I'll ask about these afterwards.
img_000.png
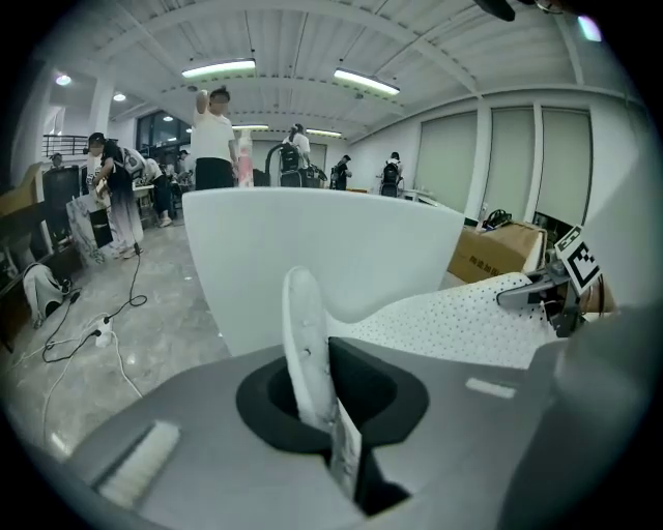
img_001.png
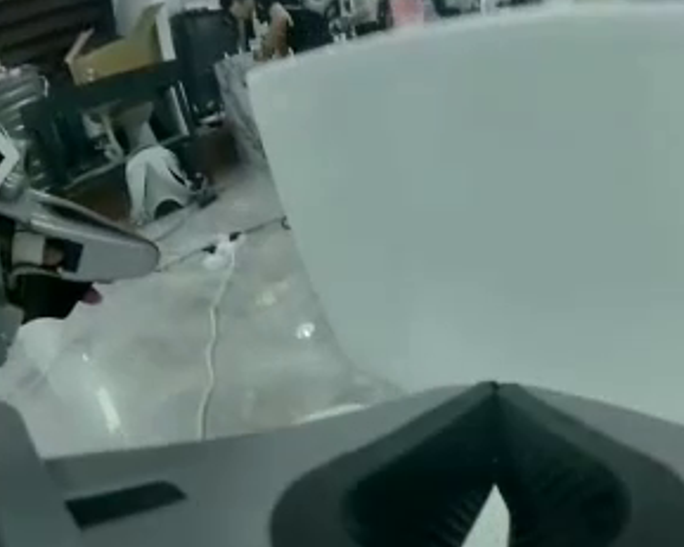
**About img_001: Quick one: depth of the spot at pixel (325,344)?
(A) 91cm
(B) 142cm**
(A) 91cm

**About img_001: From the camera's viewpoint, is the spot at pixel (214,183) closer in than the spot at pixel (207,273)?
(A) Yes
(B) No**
(B) No

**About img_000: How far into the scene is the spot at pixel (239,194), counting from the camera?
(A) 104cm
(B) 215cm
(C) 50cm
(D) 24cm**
(D) 24cm

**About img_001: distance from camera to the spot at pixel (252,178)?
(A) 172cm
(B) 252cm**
(B) 252cm

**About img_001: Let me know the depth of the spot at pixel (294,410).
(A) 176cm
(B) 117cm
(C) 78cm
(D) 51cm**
(C) 78cm

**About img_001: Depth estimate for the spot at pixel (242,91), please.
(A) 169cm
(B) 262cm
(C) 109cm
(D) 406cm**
(B) 262cm

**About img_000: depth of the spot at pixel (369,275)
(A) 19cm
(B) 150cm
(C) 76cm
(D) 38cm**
(D) 38cm

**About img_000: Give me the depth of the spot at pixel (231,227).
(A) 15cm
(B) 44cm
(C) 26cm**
(C) 26cm

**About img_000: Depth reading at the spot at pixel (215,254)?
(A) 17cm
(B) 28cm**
(B) 28cm

